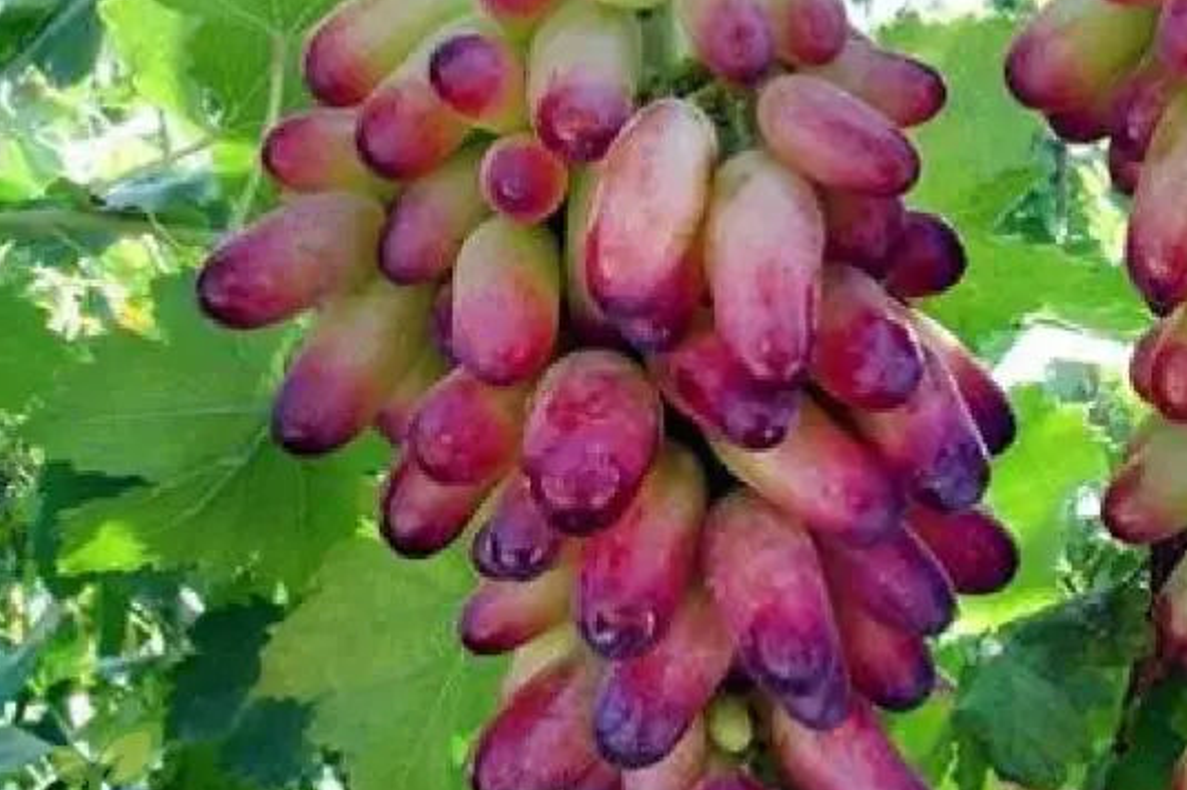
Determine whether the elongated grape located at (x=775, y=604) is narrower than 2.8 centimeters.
yes
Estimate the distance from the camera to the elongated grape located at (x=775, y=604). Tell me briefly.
I'd say 65.0 centimeters.
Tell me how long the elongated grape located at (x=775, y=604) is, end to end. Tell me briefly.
It's about 4.0 centimeters long.
